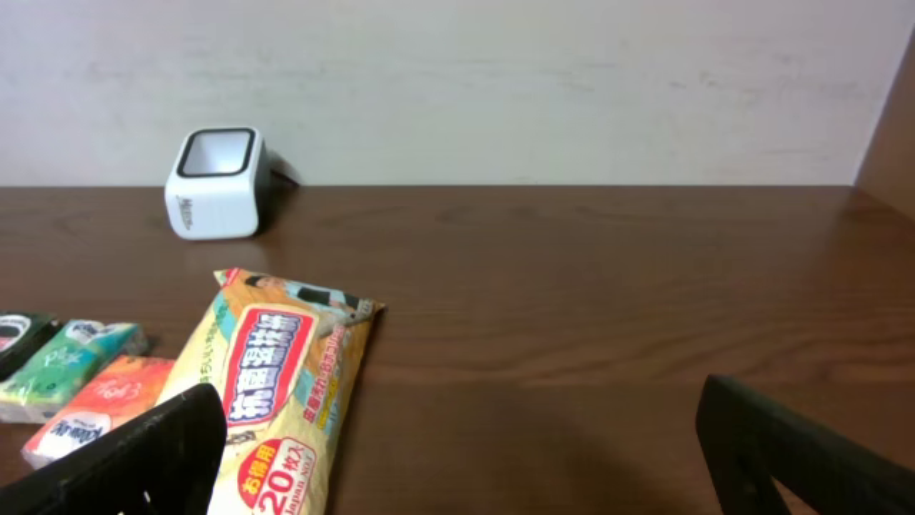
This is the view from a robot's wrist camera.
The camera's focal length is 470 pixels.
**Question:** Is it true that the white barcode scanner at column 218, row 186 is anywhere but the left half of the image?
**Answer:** no

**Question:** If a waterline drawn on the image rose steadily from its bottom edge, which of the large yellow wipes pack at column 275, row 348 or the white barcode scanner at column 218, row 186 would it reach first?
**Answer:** the large yellow wipes pack

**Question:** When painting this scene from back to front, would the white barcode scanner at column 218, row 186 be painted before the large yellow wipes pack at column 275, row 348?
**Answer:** yes

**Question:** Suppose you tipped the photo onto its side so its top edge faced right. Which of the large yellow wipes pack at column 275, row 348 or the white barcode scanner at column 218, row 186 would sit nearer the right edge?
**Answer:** the white barcode scanner

